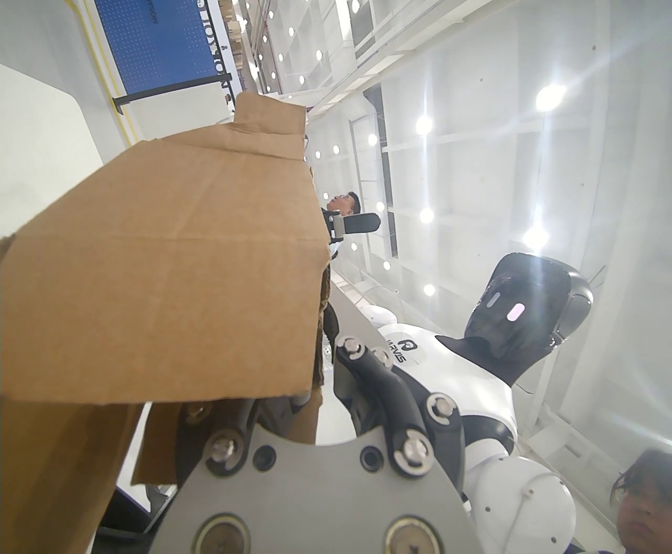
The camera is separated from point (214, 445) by 2.3 inches.
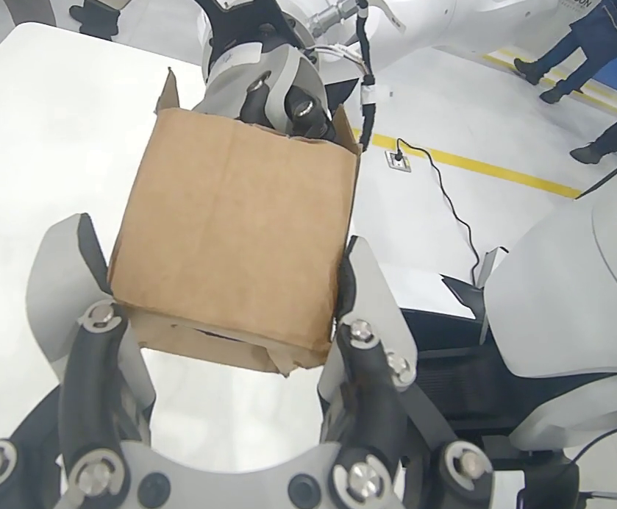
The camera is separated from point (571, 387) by 18.5 inches.
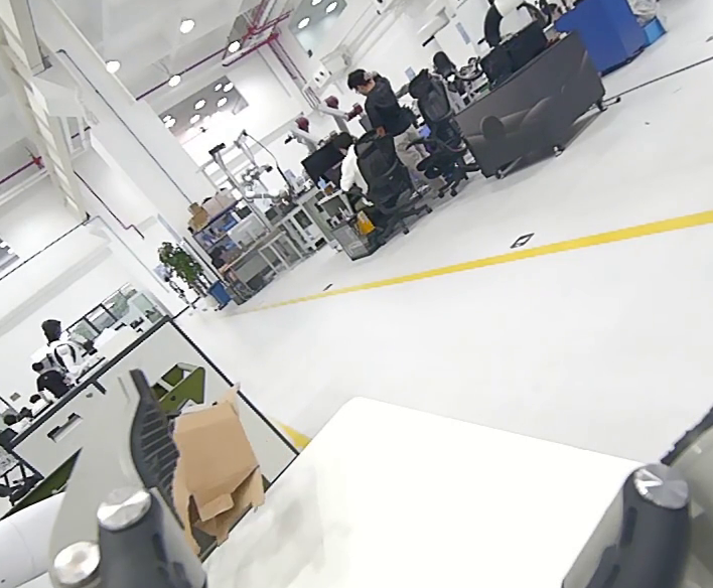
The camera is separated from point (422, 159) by 132.6 inches.
